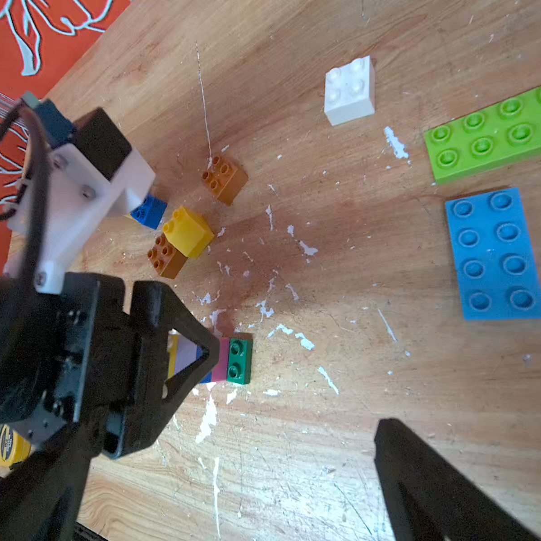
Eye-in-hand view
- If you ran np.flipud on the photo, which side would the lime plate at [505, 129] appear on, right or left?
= right
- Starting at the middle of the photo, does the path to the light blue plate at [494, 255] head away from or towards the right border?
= towards
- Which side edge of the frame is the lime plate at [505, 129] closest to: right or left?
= right
